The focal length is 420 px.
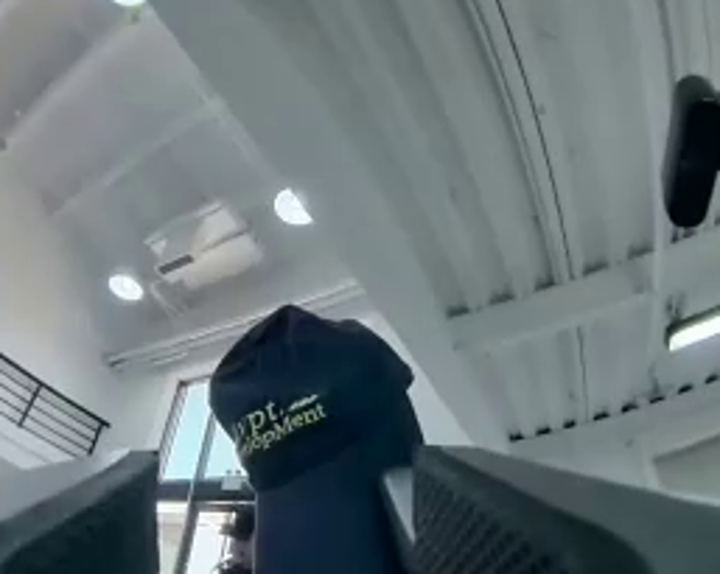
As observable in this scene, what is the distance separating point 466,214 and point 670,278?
3.696 feet

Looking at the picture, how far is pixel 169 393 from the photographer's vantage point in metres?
6.210

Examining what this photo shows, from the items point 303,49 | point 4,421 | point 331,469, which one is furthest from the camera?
point 4,421

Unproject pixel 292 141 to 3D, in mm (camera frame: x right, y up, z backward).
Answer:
(-220, 493, -1362)

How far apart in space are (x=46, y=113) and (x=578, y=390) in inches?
261.31

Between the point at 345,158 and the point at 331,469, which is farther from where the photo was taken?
the point at 345,158

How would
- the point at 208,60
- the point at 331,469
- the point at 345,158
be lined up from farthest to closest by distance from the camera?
the point at 345,158
the point at 208,60
the point at 331,469

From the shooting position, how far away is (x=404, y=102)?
58.57 inches

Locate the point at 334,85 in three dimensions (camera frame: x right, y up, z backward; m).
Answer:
(-0.076, 0.727, -1.425)

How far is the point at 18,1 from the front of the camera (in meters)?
3.351

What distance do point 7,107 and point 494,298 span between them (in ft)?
20.994

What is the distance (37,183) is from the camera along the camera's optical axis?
16.759 feet

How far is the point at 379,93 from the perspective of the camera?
1462mm

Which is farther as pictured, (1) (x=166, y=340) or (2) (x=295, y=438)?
(1) (x=166, y=340)

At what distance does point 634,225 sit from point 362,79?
1.501 metres

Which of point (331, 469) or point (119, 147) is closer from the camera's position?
point (331, 469)

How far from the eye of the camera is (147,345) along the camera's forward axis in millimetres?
6300

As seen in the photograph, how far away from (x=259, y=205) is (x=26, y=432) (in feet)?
15.192

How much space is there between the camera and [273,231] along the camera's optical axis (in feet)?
17.606

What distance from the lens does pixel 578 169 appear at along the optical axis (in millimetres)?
1708

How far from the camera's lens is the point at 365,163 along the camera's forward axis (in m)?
1.638

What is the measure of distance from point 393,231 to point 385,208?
0.120 metres

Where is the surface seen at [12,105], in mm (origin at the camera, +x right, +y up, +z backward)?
(-4702, 2457, -4271)
